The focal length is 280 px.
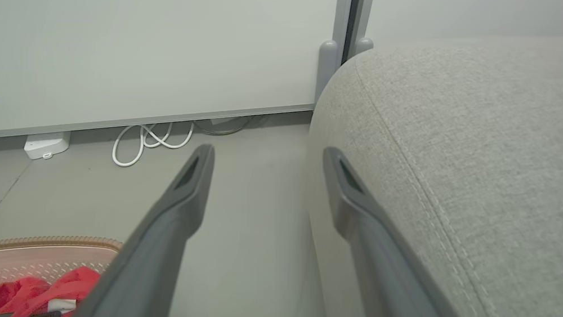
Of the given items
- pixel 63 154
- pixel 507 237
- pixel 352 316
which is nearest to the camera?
pixel 507 237

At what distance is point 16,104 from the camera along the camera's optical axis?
571 millimetres

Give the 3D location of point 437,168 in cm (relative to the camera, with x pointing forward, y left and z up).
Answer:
(18.7, -10.4, -0.7)

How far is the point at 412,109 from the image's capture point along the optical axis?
0.230m

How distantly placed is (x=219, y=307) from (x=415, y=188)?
0.386 m

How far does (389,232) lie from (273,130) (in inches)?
26.80

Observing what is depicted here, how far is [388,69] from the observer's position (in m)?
0.281

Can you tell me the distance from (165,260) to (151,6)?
1.810ft

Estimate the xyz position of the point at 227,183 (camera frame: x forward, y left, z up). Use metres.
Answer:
(0.619, 0.122, -0.055)

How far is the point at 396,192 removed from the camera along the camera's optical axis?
7.76 inches

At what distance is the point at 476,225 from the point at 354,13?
51.9cm

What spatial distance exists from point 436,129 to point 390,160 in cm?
4.0

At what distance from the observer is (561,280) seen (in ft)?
0.420

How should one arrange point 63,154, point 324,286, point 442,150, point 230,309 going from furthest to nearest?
point 63,154 → point 230,309 → point 324,286 → point 442,150

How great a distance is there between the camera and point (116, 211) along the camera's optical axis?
1.839 feet

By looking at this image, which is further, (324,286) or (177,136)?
(177,136)

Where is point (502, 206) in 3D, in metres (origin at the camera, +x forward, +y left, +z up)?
(0.157, -0.124, -0.027)

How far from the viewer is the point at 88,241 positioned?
1.147ft

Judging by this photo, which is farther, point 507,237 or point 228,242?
point 228,242

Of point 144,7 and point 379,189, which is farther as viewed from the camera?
point 144,7

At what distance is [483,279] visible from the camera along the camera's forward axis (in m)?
0.141

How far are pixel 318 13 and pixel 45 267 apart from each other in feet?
2.045

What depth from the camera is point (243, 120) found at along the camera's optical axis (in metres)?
0.761
